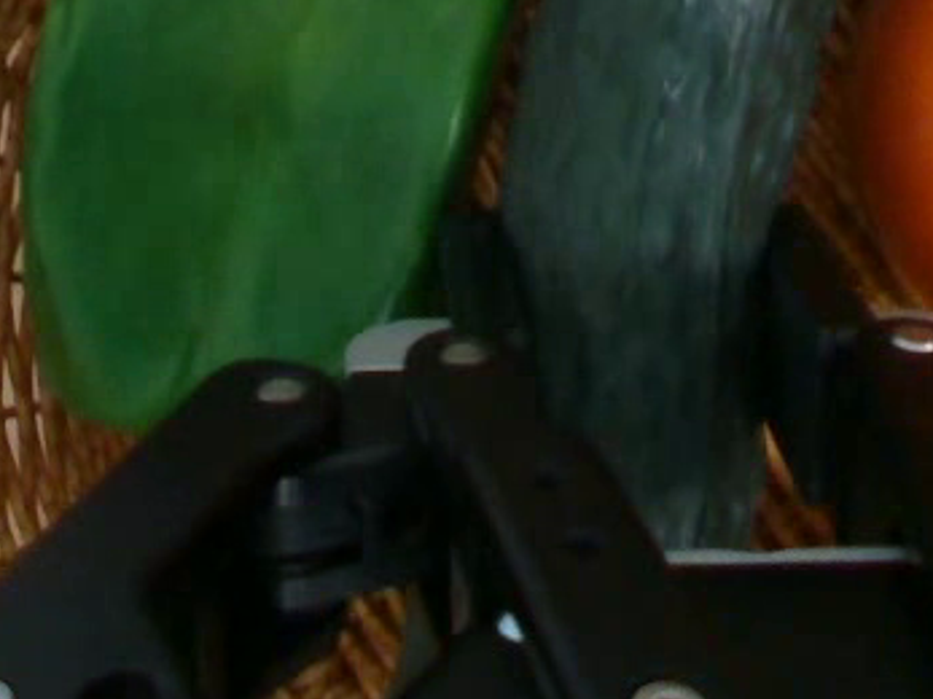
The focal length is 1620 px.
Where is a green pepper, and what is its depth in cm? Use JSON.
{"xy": [259, 98], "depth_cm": 20.0}
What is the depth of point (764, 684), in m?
0.108
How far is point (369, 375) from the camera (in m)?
0.158
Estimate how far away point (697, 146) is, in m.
0.172
